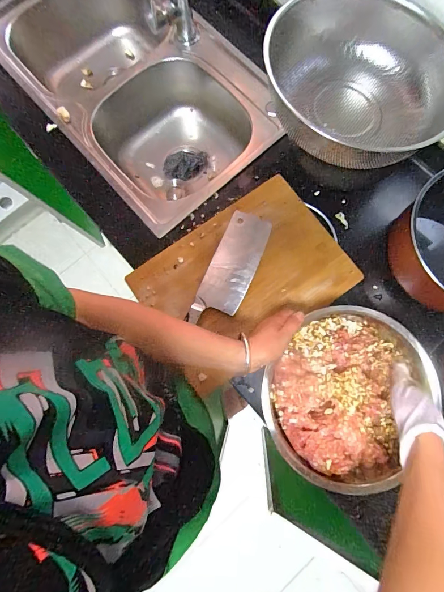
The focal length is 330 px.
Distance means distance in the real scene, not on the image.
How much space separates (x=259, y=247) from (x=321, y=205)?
16.6 centimetres

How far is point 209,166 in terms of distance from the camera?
2.736ft

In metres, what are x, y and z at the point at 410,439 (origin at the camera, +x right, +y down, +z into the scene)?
(0.209, 0.156, 0.357)

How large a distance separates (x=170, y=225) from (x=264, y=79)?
0.384 metres

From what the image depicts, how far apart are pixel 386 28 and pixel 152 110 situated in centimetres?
55.8

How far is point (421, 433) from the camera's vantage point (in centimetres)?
35.1

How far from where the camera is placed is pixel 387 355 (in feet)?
1.627

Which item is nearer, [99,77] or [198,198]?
[198,198]

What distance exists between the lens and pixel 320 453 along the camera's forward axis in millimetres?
452

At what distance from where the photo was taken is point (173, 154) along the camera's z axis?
0.839 m

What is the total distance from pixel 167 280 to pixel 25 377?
0.368 metres

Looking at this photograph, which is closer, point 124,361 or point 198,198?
point 124,361

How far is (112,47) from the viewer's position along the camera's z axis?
914 mm

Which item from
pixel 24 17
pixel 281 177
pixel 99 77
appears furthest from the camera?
pixel 99 77

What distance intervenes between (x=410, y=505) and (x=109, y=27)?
120.6 cm

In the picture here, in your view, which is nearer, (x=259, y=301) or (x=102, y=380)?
(x=102, y=380)

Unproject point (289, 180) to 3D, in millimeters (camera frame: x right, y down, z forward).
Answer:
(139, -231, 628)

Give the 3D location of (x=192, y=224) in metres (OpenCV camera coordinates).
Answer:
(-0.053, -0.143, 0.634)

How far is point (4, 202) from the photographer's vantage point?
140.8cm

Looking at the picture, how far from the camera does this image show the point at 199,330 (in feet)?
1.451

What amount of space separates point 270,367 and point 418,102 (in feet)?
1.591

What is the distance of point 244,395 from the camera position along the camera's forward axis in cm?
57.3

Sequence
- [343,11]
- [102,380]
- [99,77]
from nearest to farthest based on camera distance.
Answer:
[102,380] → [343,11] → [99,77]
